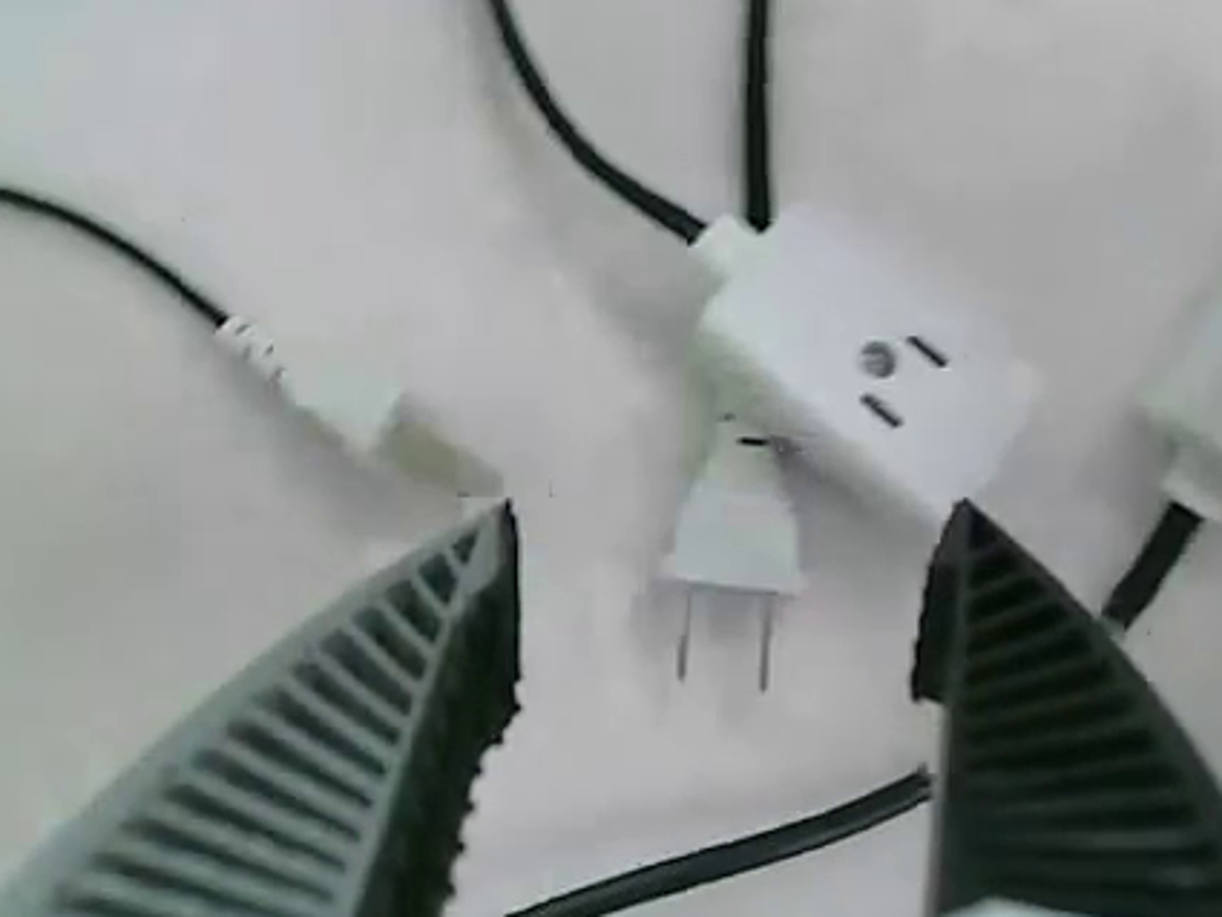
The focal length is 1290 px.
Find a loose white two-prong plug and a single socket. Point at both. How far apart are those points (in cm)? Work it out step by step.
Loose white two-prong plug: pixel (728, 538), depth ≈ 20.4 cm
Single socket: pixel (878, 360), depth ≈ 19.4 cm
Offset in the image plane ≈ 3.5 cm
Depth offset = 20.4 - 19.4 = 1.0 cm
Total distance = √(offset in the image plane² + depth offset²) = √(3.5² + 1.0²) = 3.6 cm
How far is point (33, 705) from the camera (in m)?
0.226
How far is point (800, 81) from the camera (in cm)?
21.9
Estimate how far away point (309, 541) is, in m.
0.222
